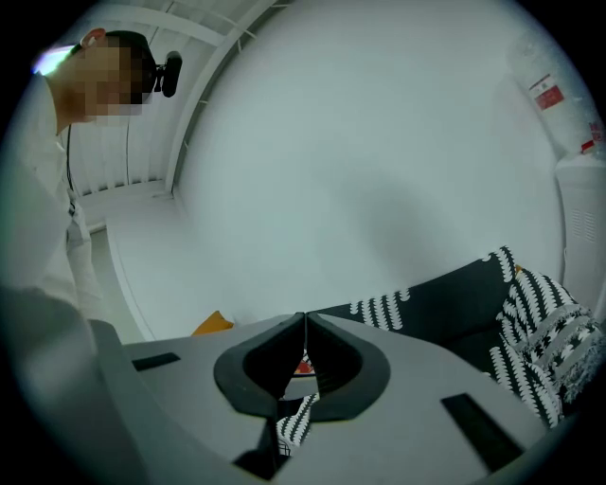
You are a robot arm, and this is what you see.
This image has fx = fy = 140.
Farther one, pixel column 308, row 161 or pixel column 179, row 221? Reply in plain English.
Ranking pixel column 308, row 161 and pixel column 179, row 221 by depth, the farther comes out as pixel column 179, row 221.
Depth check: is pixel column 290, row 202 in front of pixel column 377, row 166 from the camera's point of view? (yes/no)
no
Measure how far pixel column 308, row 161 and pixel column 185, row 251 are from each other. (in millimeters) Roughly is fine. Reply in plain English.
The segment joining pixel column 308, row 161 and pixel column 185, row 251 has a length of 1841 millimeters.
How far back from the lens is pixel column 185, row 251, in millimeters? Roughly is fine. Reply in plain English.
The depth of pixel column 185, row 251 is 1516 millimeters.
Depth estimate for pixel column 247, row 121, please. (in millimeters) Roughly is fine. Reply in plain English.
Seen from the camera, pixel column 247, row 121 lies at a depth of 790 millimeters.
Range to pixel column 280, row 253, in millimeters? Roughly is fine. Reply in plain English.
Looking through the camera, pixel column 280, row 253 is about 892 millimeters away.
